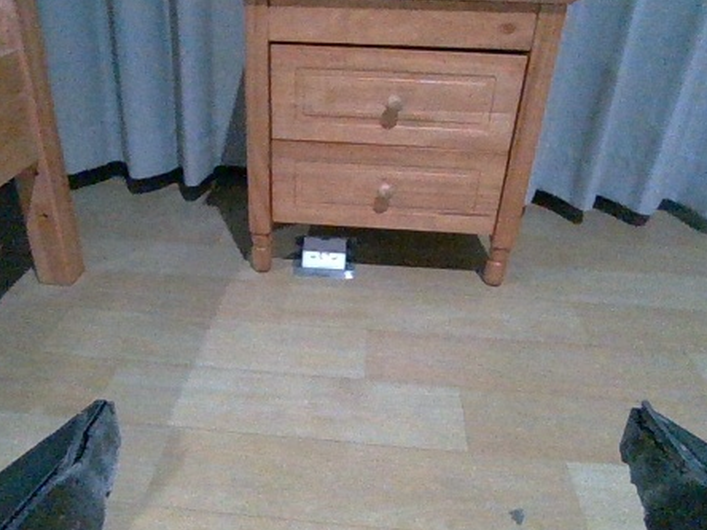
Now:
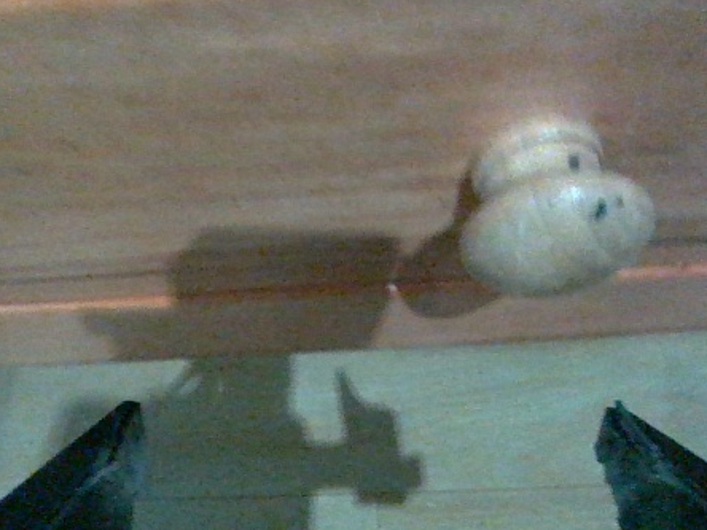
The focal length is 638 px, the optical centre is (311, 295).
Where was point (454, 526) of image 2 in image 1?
out of view
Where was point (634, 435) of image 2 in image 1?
on the gripper
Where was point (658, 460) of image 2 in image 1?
on the gripper
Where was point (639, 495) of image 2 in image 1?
on the gripper
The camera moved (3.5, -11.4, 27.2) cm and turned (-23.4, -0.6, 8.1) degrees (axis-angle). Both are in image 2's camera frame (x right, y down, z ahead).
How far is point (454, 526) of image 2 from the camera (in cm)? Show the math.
In image 1: out of view, so can't triangulate
Depth ~ 40.1 cm
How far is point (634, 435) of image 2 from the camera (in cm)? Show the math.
In image 1: it moves with the camera, so can't triangulate
Depth ~ 9.5 cm
